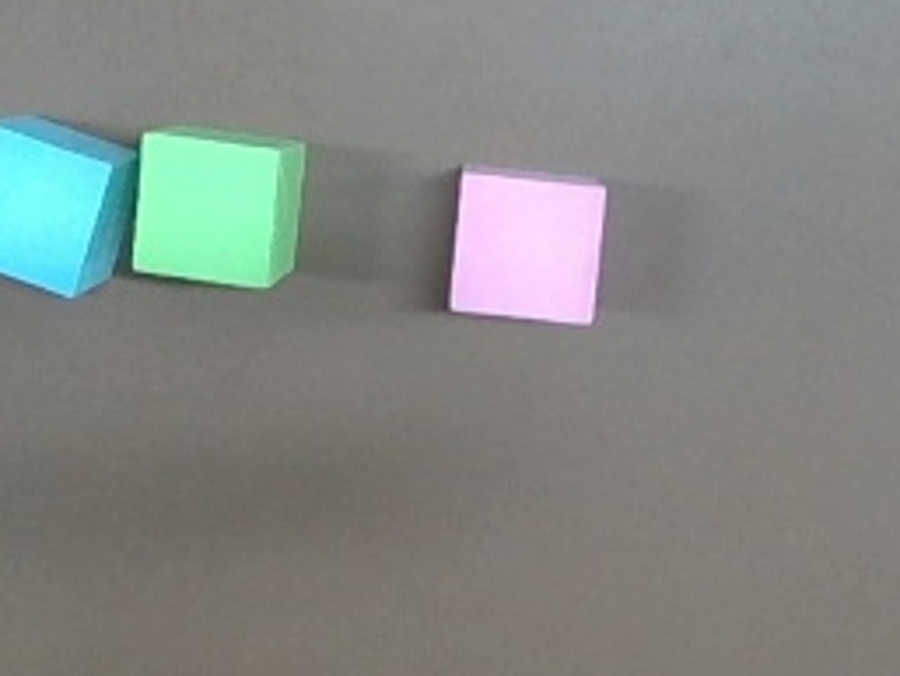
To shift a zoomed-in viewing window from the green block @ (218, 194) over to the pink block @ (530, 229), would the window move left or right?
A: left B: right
B
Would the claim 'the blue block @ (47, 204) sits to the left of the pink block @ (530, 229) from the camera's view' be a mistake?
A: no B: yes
A
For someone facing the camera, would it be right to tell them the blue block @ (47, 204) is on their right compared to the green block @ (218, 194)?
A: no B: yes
B
